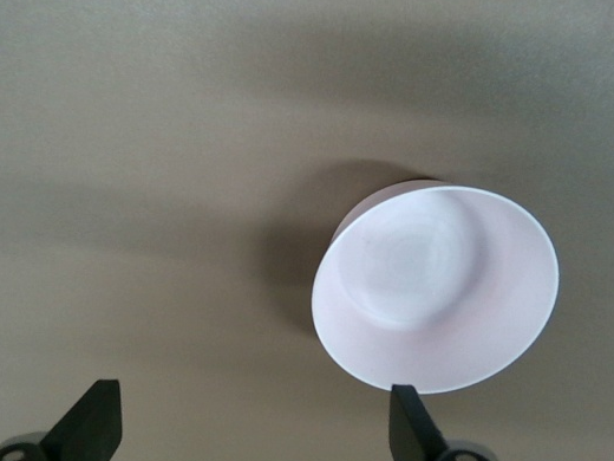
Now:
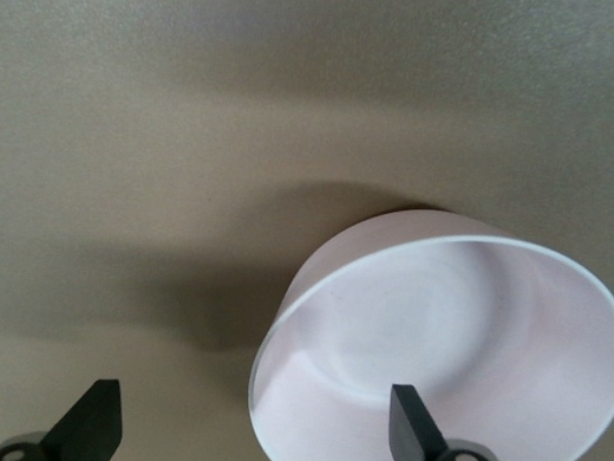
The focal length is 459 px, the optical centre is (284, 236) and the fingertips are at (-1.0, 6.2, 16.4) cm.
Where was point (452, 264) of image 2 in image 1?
[447, 217]
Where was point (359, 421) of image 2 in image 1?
[379, 336]
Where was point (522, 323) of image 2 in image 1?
[494, 263]
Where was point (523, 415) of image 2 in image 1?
[490, 332]
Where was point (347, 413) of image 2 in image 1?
[372, 330]
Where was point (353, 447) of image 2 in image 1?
[376, 351]
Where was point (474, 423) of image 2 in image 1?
[457, 341]
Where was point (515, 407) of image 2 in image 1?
[485, 328]
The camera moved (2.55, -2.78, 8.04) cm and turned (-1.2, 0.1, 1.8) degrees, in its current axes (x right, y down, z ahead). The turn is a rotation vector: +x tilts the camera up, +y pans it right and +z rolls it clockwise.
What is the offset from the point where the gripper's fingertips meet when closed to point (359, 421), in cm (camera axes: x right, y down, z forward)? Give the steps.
Match in image 1: (379, 336)
Lens distortion: small
With the camera's turn undone = (379, 336) rotated by (1.2, -0.1, -1.8) degrees = (381, 323)
Parallax in y = 323 - 421 = -98 px
Pixels from centre = 323 - 236 = 87 px
Depth = (focal length * move down - pixels from centre * move ahead) / parallax = (459 * (-2.78) - 87 * 8.04) / (-98) = (-1276.02 - 699.48) / (-98) = -1975.5 / (-98) = 20.2 cm
Right of the camera = (x - centre x) * depth / focal length = (359 - 284) * 20.2 / 459 = 3.3 cm
Down from the camera = (y - centre y) * depth / focal length = (421 - 236) * 20.2 / 459 = 8.1 cm
Offset = (right, down, depth) - fingertips = (3.3, 8.1, 20.2) - (-1.0, 6.2, 16.4) = (4.3, 1.9, 3.8) cm
Between the fingers? no
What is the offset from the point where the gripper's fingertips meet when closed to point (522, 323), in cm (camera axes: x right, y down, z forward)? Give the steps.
Match in image 1: (494, 263)
Lens distortion: small
With the camera's turn undone = (494, 263) rotated by (1.2, -0.1, -1.8) degrees = (493, 247)
Parallax in y = 247 - 323 = -76 px
Pixels from centre = 247 - 236 = 11 px
Depth = (focal length * move down - pixels from centre * move ahead) / parallax = (459 * (-2.78) - 11 * 8.04) / (-76) = (-1276.02 - 88.44) / (-76) = -1364.46 / (-76) = 18.0 cm
Right of the camera = (x - centre x) * depth / focal length = (522 - 284) * 18.0 / 459 = 9.3 cm
Down from the camera = (y - centre y) * depth / focal length = (323 - 236) * 18.0 / 459 = 3.4 cm
Offset = (right, down, depth) - fingertips = (9.3, 3.4, 18.0) - (-1.0, 6.2, 16.4) = (10.3, -2.8, 1.6) cm
Between the fingers? no
